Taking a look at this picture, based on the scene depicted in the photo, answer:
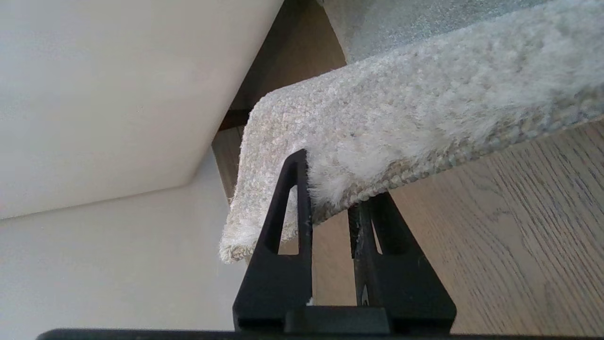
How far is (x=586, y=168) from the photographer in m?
0.284

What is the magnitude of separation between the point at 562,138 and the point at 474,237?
0.141 metres

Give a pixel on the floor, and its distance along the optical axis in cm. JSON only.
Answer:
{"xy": [519, 212], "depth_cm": 32.6}

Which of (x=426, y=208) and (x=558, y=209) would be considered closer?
(x=558, y=209)

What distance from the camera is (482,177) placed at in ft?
1.159

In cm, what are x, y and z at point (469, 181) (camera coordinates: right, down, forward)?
(19.8, 1.2, 36.6)

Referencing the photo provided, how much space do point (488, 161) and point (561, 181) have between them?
0.226 feet

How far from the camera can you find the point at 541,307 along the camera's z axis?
0.314 m

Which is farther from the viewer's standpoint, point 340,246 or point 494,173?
point 340,246

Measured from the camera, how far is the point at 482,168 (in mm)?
353

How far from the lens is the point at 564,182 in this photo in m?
0.295

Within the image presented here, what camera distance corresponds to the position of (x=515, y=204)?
12.96 inches

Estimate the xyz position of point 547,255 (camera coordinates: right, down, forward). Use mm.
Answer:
(248, 86, 309)

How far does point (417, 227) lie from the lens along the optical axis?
1.412 ft

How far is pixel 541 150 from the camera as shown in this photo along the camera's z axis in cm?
30.6

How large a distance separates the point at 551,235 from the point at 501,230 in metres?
0.045

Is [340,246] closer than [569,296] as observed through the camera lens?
No
